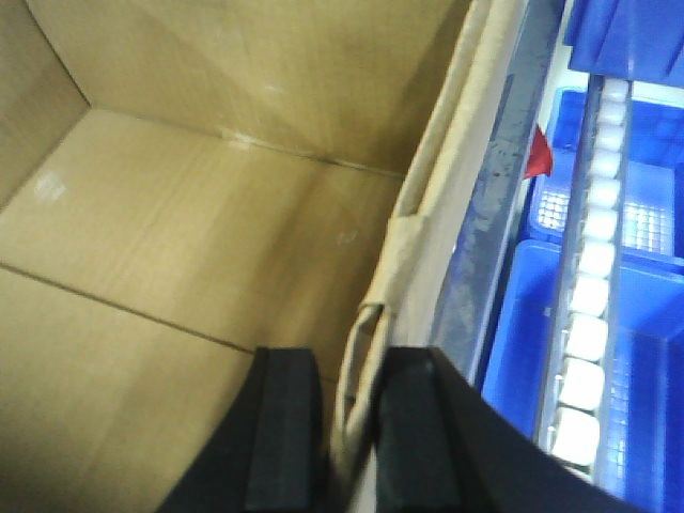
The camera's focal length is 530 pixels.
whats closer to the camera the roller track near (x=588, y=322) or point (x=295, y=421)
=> point (x=295, y=421)
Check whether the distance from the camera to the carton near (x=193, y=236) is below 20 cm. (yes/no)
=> no
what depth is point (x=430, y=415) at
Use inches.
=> 3.6 in
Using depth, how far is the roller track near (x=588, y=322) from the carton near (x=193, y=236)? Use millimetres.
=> 286 mm
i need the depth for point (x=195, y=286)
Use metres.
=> 0.329 m
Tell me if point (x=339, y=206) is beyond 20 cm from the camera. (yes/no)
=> yes
